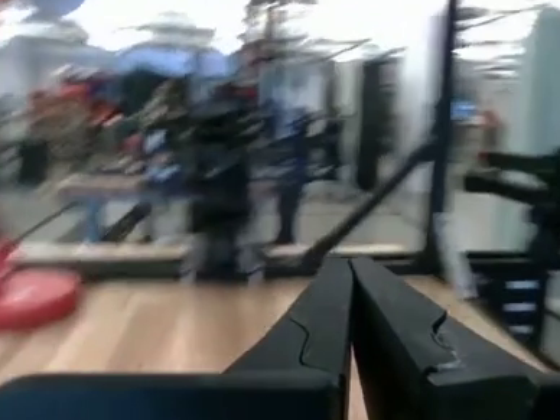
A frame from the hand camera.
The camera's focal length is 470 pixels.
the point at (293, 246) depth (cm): 79.8
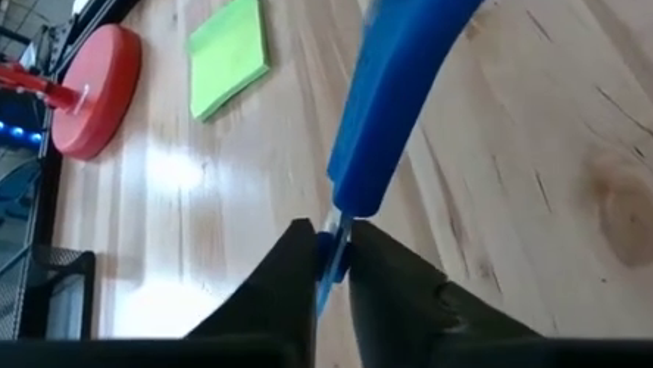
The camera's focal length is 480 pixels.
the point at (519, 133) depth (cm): 18.8
